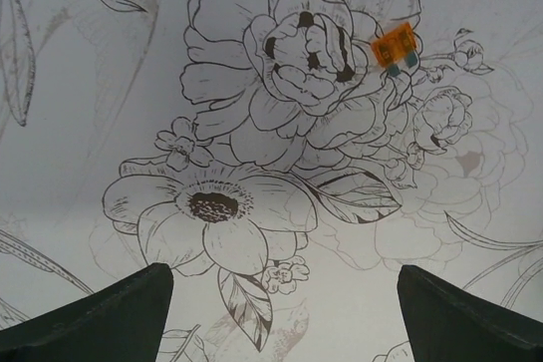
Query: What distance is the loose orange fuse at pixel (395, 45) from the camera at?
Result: approximately 174 mm
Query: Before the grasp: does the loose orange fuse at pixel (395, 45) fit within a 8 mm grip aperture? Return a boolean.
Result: false
